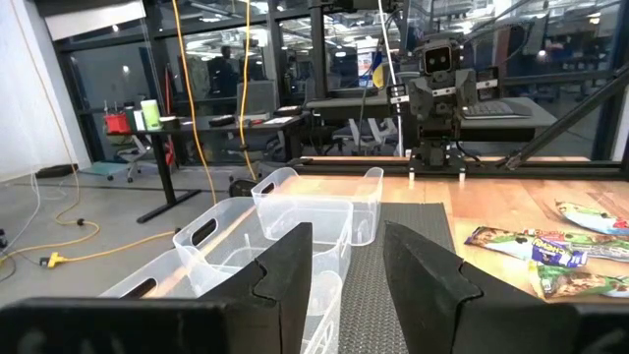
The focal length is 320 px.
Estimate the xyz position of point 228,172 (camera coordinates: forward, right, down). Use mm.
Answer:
(3960, -1107, -93)

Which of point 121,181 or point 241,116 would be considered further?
point 121,181

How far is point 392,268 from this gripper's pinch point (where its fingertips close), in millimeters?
19

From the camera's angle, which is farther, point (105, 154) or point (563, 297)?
point (105, 154)

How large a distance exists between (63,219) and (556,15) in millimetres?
5121

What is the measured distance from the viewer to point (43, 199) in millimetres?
3605

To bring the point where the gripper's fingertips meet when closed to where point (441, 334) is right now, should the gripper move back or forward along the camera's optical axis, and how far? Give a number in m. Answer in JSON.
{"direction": "back", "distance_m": 0.041}

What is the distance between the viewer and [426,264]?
0.245ft

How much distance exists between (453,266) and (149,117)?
271.9 cm

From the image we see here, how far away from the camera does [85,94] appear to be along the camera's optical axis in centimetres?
457.4

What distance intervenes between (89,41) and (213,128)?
346.9cm

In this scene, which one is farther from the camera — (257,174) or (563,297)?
(257,174)

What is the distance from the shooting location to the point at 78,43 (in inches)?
170.95

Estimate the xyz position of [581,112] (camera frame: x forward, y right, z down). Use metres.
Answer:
(0.607, 0.510, -0.130)

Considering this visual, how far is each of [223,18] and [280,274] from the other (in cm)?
432.0

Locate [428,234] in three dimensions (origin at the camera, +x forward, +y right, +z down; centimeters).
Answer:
(49.0, 17.1, 8.4)

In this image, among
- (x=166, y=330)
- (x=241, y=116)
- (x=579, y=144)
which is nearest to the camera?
(x=166, y=330)

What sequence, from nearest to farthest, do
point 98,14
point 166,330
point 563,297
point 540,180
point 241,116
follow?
point 166,330
point 563,297
point 540,180
point 241,116
point 98,14

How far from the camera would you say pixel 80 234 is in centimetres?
264.9

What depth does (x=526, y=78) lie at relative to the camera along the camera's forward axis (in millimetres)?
3267

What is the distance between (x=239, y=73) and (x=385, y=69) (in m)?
2.960

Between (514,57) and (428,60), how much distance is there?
3.467m

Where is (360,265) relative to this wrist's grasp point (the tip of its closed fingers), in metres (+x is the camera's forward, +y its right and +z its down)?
(0.318, 0.047, 0.095)

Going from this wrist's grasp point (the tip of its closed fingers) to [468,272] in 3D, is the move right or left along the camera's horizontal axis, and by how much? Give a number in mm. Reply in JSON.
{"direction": "right", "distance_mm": 22}

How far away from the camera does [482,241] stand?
0.454 m

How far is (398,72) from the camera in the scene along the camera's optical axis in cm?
113.8

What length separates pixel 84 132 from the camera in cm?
473.6
